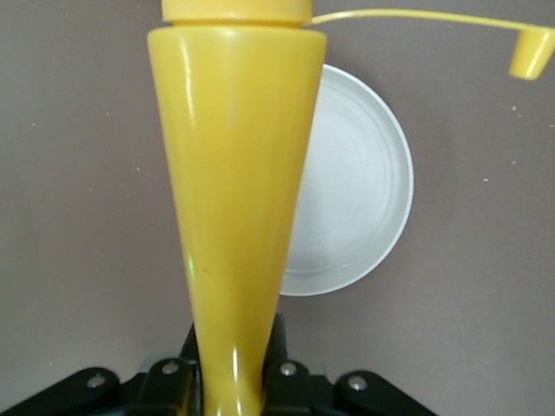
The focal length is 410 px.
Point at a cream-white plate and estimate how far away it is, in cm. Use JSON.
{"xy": [355, 200], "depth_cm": 35.0}
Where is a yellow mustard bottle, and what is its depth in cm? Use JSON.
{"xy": [237, 63], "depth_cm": 8.3}
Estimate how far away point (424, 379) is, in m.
0.38
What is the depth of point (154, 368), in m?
0.12
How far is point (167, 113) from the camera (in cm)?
9.3
